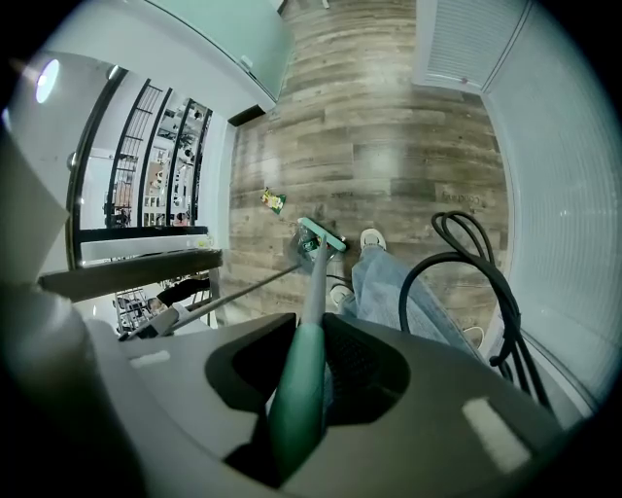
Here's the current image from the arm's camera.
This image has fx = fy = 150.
(1) Quick one: depth of pixel column 250, row 113, in inches? Leave out the unit.
Solution: 31.9
(2) Quick one: depth of pixel column 363, row 218, in inches? Leave out the unit.
Solution: 26.3
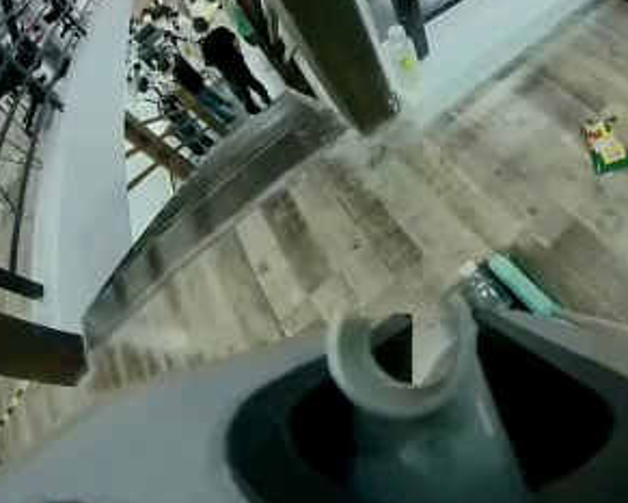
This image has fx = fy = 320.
(3) Quick one: depth of pixel column 568, row 7, in inches? Leave out the unit.
Solution: 26.1
(4) Quick one: depth of pixel column 592, row 48, in inches? Leave out the unit.
Solution: 24.8
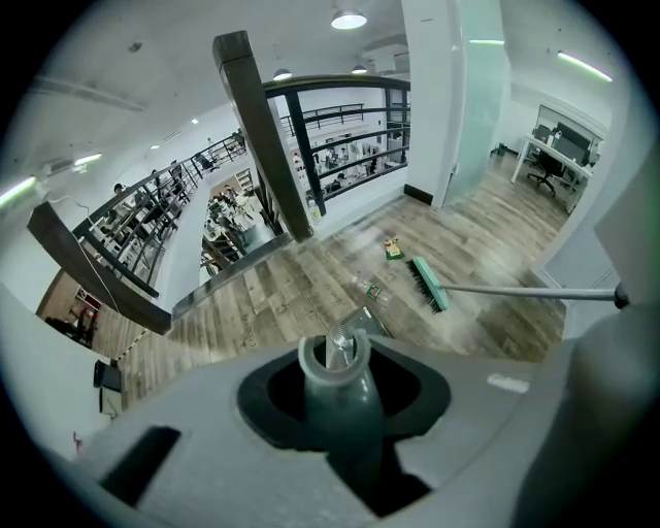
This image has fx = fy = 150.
(5) Quick one: depth of the grey dustpan seen at column 368, row 322, in inches? Leave out the unit.
Solution: 27.4
(6) Quick one: depth of the plastic bottle seen at column 368, row 289, in inches? Leave out the unit.
Solution: 32.1
